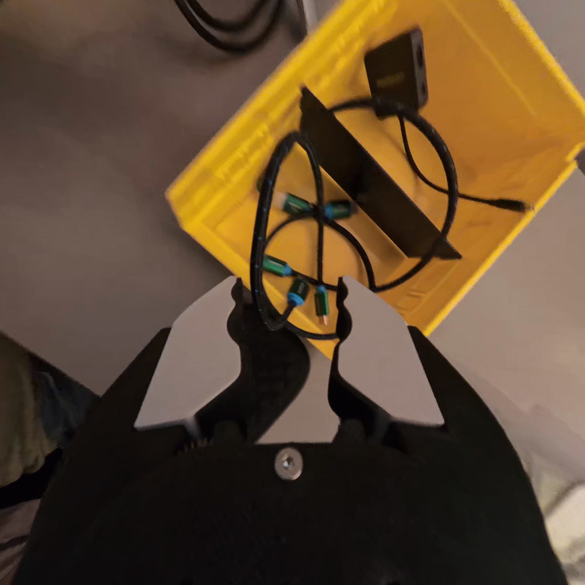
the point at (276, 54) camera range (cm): 26.4
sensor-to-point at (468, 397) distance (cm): 6.7
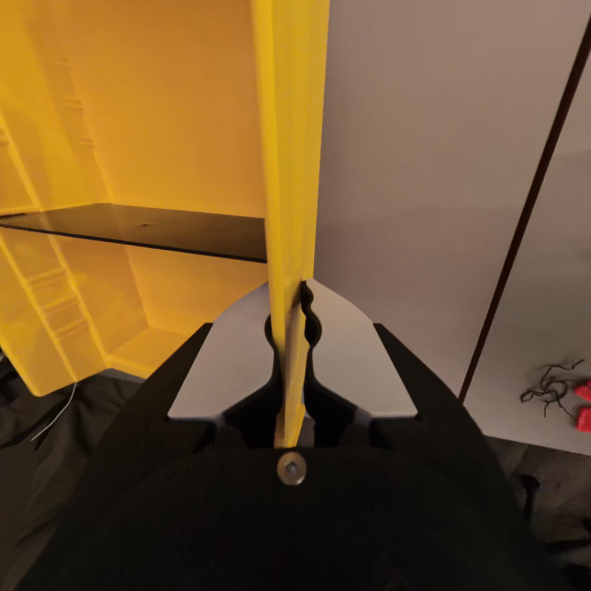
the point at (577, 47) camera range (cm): 14.9
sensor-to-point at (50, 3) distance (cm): 14.7
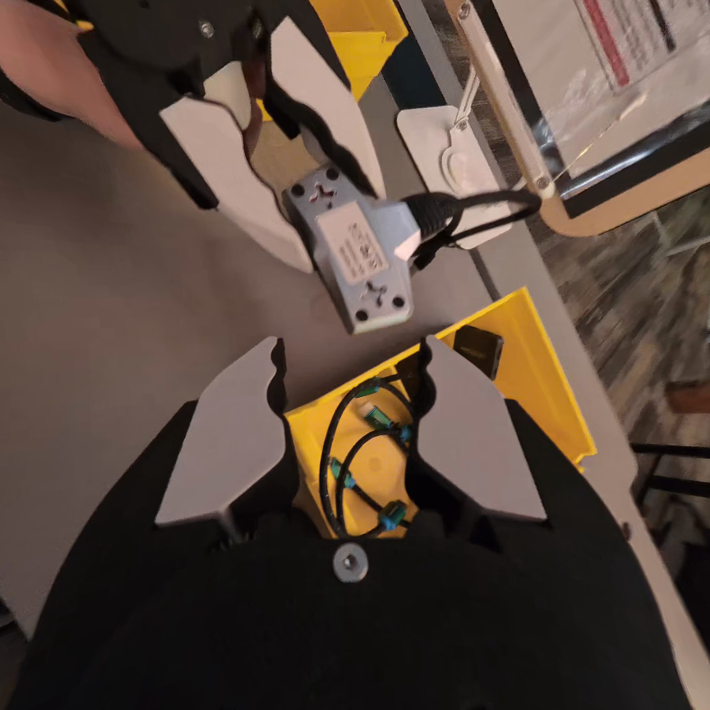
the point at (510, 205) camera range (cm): 49.8
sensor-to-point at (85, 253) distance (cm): 24.6
